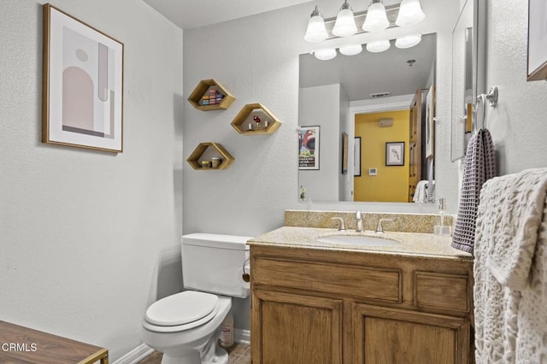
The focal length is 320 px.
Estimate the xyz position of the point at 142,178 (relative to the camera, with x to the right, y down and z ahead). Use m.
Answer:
(-0.88, -0.03, 2.16)

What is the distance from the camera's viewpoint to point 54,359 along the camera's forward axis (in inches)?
36.9

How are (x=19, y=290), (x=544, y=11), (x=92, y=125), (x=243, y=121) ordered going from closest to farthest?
(x=544, y=11) < (x=19, y=290) < (x=92, y=125) < (x=243, y=121)

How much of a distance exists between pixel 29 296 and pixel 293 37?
2108mm

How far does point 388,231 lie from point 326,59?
1175mm

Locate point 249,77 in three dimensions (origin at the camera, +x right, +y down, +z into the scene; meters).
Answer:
(-0.18, -0.76, 2.33)

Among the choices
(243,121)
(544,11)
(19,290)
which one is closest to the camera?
(544,11)

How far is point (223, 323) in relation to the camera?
227 centimetres

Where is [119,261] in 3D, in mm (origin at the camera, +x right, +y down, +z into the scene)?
(-947, 485, 1979)

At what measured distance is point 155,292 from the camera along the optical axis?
2.27 m

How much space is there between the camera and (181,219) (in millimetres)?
2549

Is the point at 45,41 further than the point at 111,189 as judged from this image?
No

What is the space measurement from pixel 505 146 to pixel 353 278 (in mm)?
802

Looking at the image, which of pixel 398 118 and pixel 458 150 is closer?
pixel 458 150

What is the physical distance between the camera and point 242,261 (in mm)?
2062

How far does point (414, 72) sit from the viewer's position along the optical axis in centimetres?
194

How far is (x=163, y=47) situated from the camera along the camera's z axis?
92.4 inches

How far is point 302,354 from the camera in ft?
5.19

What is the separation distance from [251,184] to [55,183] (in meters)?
1.17

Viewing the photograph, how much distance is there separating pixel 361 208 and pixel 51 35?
1923mm

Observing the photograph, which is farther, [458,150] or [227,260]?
[227,260]

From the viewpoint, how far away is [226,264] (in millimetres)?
2098

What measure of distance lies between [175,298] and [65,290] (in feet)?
1.93
